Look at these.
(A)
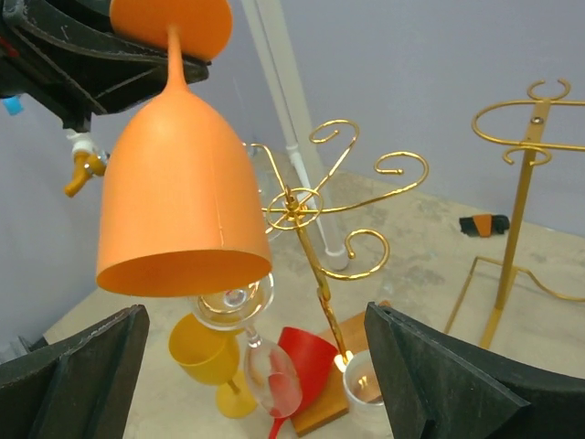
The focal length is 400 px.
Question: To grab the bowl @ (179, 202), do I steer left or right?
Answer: The bowl @ (179, 202)? left.

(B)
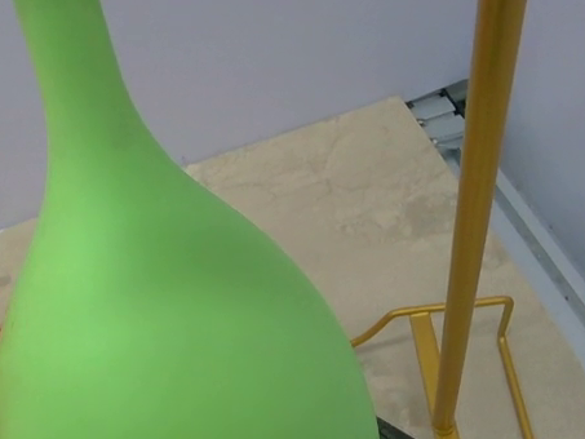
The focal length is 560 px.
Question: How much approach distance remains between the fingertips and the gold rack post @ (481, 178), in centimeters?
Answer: 5.5 centimetres along the approach axis.

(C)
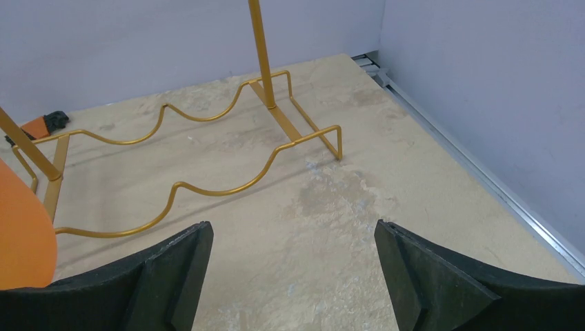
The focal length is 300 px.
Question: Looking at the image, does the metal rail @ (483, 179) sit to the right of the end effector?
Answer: yes

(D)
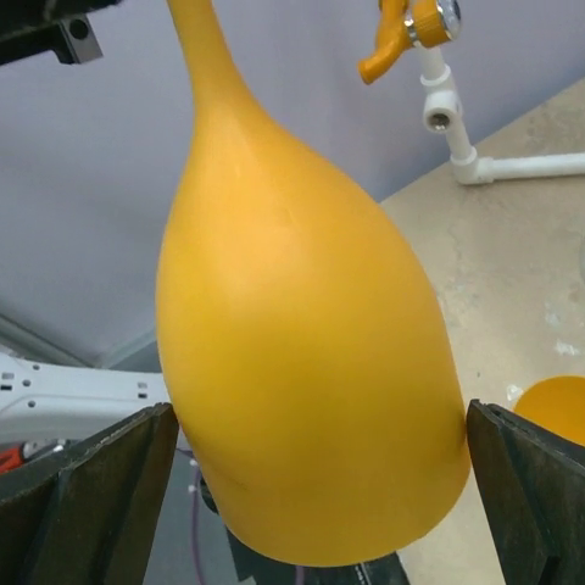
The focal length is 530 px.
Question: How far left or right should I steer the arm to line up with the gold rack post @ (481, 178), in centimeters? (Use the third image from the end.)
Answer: About 8.1 centimetres to the right.

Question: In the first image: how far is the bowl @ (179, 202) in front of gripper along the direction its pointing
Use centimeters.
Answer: About 3.7 centimetres along the axis.

